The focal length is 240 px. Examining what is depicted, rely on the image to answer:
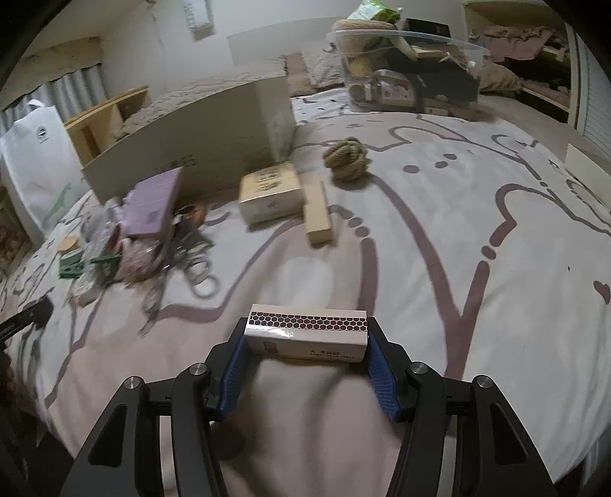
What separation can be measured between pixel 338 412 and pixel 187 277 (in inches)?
5.66

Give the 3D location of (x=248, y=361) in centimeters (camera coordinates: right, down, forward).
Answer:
(-2.9, 4.7, 10.4)

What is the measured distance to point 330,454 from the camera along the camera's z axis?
73mm

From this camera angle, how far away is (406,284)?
0.129 m

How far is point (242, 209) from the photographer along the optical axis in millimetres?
187

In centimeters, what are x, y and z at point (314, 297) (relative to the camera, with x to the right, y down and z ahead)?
(0.4, 2.0, 13.5)

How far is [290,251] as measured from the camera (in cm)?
16.8

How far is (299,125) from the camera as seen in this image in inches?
16.56

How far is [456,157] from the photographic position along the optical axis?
24.0 cm

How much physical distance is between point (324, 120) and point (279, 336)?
463mm

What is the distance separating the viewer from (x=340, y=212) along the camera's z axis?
0.627ft

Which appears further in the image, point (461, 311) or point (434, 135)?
point (434, 135)

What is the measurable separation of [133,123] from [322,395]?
4.154ft

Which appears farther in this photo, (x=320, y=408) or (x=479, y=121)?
(x=479, y=121)

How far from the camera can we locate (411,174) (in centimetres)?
22.1

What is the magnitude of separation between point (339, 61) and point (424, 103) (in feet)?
1.647

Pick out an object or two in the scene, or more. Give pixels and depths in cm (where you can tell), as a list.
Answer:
- small rectangular matchbox [305,334]: 9.9 cm
- cream carton [269,192]: 18.5 cm
- container [412,69]
- plain wooden block [317,214]: 17.8 cm

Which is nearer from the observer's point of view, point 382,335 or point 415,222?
point 382,335
